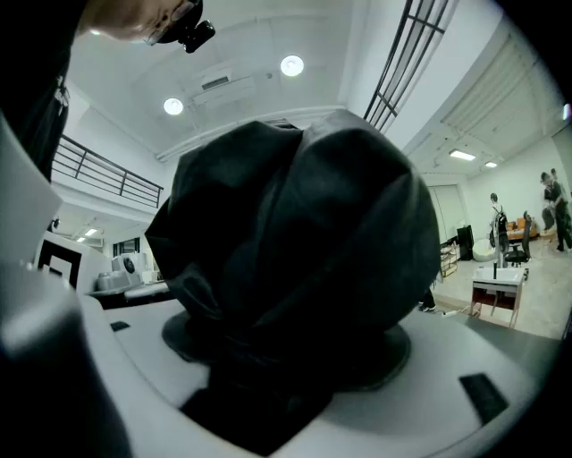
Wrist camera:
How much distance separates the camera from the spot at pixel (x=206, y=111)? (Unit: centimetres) 294.1 centimetres.
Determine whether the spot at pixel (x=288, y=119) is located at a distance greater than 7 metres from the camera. No.
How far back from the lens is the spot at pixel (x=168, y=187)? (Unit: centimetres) 359.6 centimetres.
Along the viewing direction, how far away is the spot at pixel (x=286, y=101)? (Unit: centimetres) 298.1 centimetres.
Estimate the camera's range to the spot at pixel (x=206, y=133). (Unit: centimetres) 320.5 centimetres.
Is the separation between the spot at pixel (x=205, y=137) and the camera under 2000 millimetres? No.
